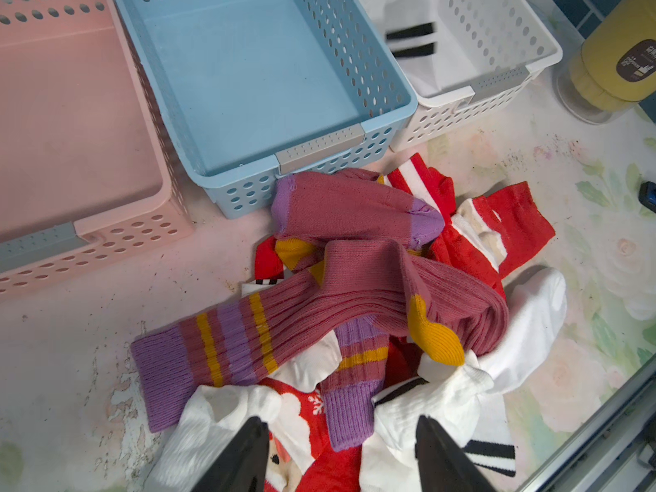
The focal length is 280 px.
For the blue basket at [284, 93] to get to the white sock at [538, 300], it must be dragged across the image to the right.
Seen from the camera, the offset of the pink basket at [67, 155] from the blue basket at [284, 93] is 20.5cm left, 8.8cm down and 5.5cm back.
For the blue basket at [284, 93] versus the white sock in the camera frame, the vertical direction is up.
